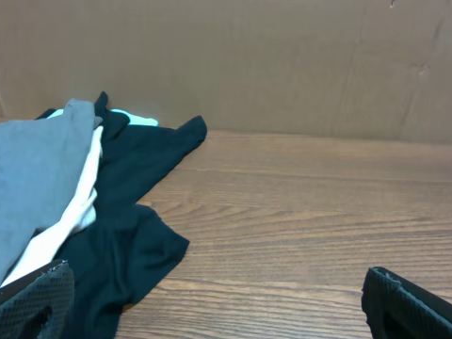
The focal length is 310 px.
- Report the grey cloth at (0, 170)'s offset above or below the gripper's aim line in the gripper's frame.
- down by 7.4 cm
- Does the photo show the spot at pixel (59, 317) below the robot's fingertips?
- yes
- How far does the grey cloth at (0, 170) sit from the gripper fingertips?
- 33.8 cm
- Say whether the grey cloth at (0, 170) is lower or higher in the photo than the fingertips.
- higher
